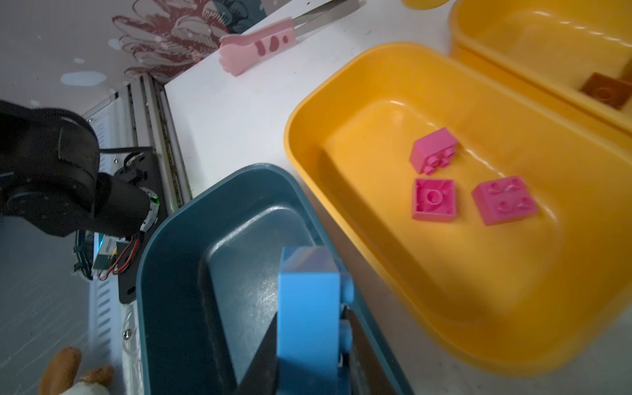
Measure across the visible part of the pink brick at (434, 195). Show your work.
True size ≈ 3.5 cm
Edge pixels: (433, 220), (435, 179)
Size in the image = sqrt((435 - 433)^2 + (220 - 179)^2) = 41 px
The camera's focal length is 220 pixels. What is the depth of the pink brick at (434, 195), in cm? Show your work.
Distance = focal length * true size / size in the image = 220 * 3.5 / 41 = 18.8 cm
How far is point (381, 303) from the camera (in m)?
0.20
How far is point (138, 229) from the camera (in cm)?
27.6
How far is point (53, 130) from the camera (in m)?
0.20
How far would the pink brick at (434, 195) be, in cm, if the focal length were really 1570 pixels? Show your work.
Distance = focal length * true size / size in the image = 1570 * 3.5 / 41 = 134.0 cm
